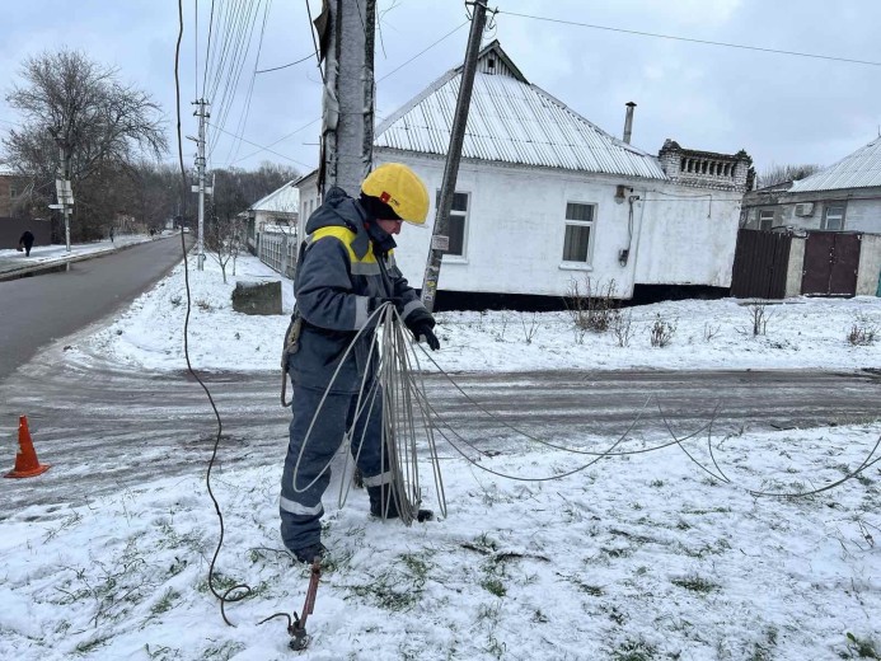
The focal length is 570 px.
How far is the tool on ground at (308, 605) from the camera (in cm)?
226.2
